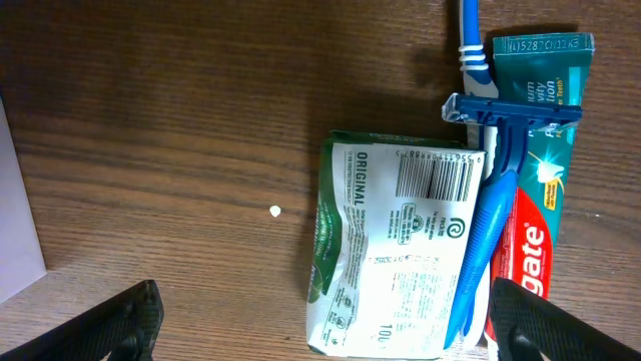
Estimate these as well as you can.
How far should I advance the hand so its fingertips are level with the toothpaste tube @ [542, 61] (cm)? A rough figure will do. 5
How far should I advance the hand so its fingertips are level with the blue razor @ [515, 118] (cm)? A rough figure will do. 4
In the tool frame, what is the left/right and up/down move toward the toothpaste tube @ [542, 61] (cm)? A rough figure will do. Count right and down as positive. [8, -6]
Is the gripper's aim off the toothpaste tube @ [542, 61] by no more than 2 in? no
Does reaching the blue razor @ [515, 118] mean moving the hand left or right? right
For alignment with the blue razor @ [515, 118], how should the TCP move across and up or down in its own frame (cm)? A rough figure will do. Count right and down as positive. [7, -4]
